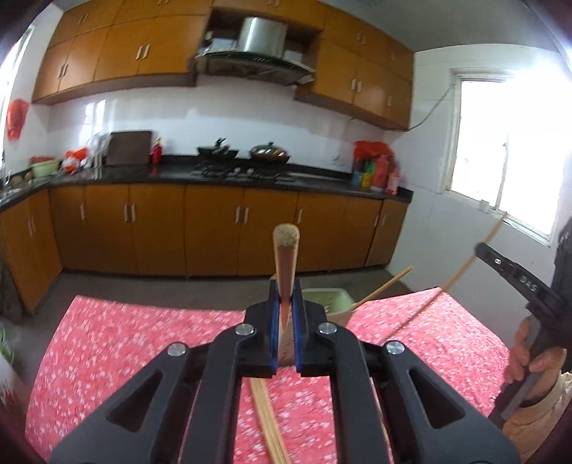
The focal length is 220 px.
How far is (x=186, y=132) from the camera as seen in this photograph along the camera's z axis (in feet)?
5.154

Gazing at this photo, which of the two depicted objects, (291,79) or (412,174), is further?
(412,174)

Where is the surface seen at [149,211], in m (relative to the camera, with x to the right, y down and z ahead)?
(-0.866, -0.136, 1.210)

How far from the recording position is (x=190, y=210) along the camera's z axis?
51.39 inches

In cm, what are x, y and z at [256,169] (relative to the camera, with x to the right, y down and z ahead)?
(-21.9, -48.2, 160.5)

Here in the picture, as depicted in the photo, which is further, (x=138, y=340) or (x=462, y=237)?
(x=462, y=237)

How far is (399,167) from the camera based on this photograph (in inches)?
78.92

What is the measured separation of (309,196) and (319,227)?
0.887 ft

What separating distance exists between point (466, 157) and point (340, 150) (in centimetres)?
128.0

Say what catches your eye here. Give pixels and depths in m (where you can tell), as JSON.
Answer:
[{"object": "wooden chopstick", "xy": [285, 257]}, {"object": "pale green container", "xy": [331, 300], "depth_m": 0.392}, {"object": "window", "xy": [511, 150]}, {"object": "red floral tablecloth", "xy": [143, 339], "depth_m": 0.338}, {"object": "dark counter", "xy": [304, 178]}]

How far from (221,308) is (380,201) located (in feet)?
4.991

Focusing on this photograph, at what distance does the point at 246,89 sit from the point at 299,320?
199.5 centimetres

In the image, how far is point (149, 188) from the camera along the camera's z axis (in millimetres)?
1157

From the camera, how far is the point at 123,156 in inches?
54.43

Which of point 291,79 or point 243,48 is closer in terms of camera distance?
point 243,48

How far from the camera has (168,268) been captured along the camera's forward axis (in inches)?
55.42

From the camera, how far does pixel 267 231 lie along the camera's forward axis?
154.7cm

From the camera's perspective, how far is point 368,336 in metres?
0.470
